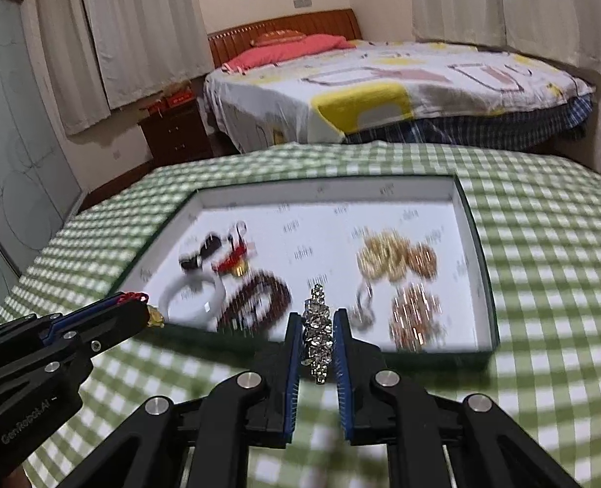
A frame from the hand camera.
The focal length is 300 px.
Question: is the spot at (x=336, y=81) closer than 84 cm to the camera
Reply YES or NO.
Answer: YES

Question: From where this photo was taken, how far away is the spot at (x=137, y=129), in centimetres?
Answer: approximately 213.6 cm

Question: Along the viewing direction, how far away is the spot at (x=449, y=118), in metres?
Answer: approximately 0.616 m

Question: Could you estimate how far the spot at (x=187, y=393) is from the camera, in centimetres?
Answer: approximately 19.6 cm

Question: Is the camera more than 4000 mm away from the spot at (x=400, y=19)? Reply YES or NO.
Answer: NO

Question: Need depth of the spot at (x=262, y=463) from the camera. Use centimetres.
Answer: approximately 14.8 cm

